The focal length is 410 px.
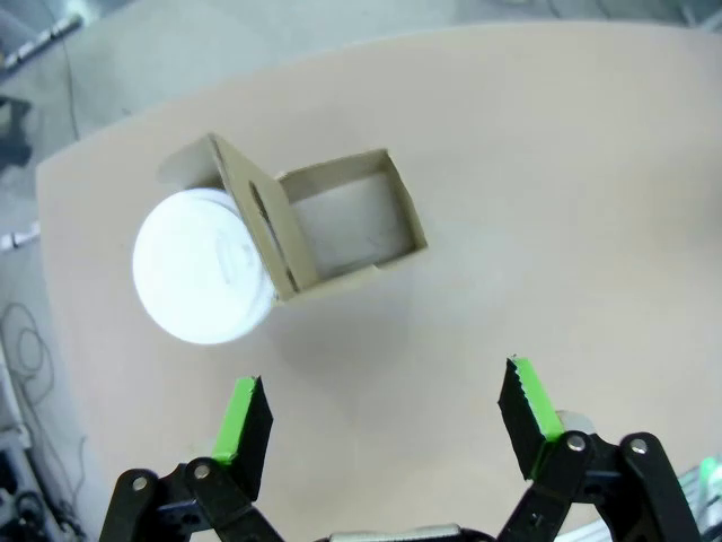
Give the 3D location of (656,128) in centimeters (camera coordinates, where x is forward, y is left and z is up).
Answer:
(38.5, -36.2, 18.2)

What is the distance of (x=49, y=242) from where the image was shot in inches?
15.84

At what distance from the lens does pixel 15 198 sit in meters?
1.336

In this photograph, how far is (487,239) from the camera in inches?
15.41

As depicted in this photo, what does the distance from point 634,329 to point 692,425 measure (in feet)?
0.626

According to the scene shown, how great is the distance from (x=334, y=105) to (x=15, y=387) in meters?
1.918

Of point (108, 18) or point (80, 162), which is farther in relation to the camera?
point (108, 18)

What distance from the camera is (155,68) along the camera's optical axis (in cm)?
127.7

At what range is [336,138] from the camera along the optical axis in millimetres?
394

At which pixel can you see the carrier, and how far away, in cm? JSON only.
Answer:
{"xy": [403, 215], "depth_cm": 39.2}

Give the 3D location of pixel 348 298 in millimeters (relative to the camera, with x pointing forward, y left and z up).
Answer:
(395, 12, -21)

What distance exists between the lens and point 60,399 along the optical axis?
132.8 centimetres

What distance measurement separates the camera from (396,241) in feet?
1.290

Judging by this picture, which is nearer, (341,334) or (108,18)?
(341,334)

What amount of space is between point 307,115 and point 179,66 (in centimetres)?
123.7

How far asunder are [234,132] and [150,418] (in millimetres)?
327

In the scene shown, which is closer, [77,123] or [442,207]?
[442,207]

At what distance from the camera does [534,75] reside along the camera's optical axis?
0.388 metres
